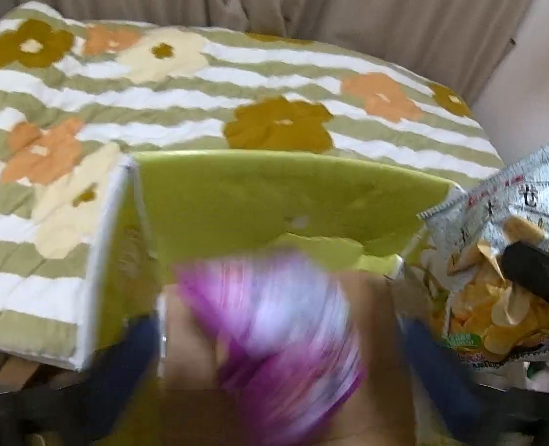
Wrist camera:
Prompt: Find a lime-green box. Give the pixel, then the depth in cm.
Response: [282, 209], 21.8 cm

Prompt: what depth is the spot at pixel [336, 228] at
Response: 24.7 cm

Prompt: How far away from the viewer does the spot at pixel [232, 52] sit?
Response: 80.4 cm

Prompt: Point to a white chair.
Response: no white chair in this image

